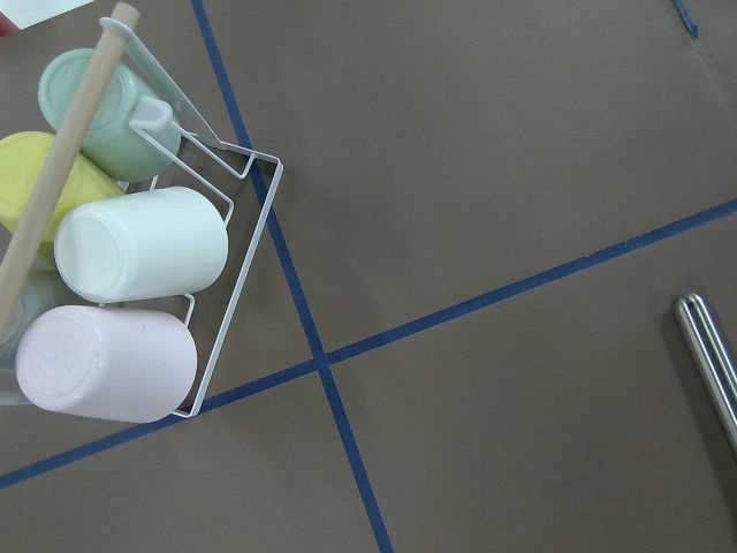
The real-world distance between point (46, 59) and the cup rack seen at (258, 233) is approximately 27.3 cm.
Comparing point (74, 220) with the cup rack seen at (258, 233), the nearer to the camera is point (74, 220).
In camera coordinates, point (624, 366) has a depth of 42.3 cm.
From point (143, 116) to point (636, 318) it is 38.7 cm.
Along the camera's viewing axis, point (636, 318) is 42.9 cm out.
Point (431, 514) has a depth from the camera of 41.4 cm.
